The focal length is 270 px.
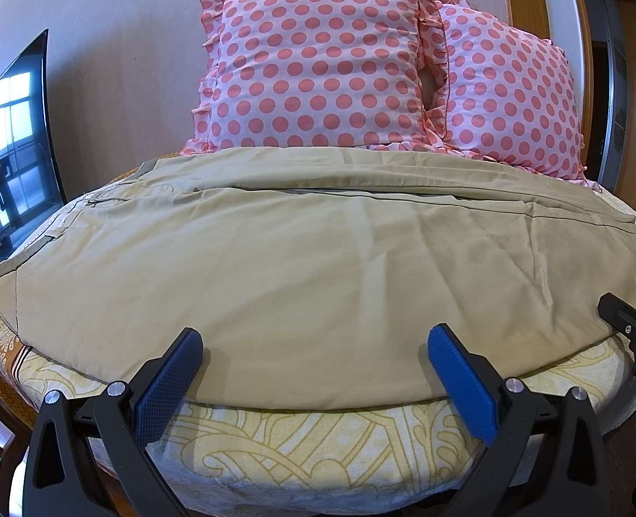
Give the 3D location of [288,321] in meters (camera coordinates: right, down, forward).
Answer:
(-0.014, 0.029, 0.122)

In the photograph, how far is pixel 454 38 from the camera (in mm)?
361

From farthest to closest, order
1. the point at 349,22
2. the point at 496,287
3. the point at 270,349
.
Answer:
the point at 349,22
the point at 496,287
the point at 270,349

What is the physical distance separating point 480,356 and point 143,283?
17.8 cm

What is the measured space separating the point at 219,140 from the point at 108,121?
458mm

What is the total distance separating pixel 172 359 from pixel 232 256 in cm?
9.1

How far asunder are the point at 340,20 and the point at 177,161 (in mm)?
405

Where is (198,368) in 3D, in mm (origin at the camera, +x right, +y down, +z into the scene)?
(-50, 47, 99)

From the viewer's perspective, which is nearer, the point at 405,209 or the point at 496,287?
the point at 496,287

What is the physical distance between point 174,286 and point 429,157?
0.36 meters

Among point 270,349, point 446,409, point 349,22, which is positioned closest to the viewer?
point 446,409

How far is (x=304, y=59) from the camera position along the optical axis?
0.38 metres

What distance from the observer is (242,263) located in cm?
15.9

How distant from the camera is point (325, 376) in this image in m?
0.10

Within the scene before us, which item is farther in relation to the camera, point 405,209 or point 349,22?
point 349,22

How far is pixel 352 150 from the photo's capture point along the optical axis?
0.37 meters

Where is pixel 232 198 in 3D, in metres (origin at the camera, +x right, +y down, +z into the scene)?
(-0.078, -0.055, 0.234)

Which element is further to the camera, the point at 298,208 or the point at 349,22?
the point at 349,22

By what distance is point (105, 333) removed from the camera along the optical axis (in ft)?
0.35

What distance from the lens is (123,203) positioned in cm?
24.3

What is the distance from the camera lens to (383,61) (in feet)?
1.24

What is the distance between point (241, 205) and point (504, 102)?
1.657 ft

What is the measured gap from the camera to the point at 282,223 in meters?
0.20
